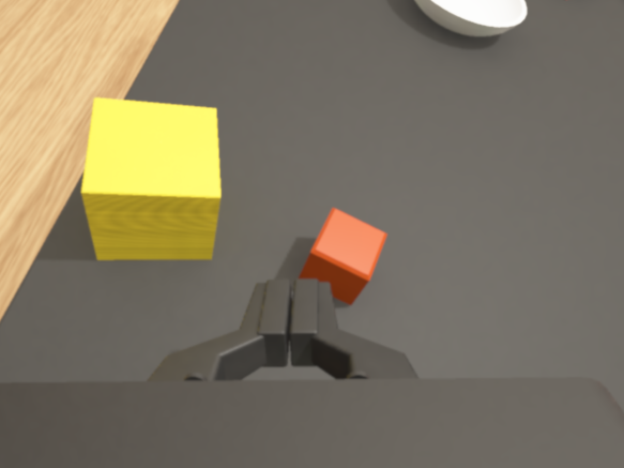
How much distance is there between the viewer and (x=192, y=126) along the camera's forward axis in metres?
0.195

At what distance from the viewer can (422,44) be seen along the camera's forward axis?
0.361 metres

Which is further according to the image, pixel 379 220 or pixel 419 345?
pixel 379 220

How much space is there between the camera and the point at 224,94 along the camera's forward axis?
27.8cm

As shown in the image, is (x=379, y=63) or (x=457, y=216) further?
(x=379, y=63)

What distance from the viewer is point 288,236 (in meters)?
0.235

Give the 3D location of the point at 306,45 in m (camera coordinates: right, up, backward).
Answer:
(-0.004, 0.127, -0.324)

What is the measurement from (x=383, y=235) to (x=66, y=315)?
135mm

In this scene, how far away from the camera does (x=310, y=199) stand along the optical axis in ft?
0.824

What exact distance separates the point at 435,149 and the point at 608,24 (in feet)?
1.029

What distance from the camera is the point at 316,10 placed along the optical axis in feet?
1.151

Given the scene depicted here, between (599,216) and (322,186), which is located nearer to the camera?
(322,186)

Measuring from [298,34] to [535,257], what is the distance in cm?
21.1

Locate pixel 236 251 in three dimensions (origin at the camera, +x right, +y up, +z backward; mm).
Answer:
(-35, -8, -223)

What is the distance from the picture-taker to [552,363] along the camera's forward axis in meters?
0.232

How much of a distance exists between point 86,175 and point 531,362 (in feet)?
0.696

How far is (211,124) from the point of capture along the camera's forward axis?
0.650ft
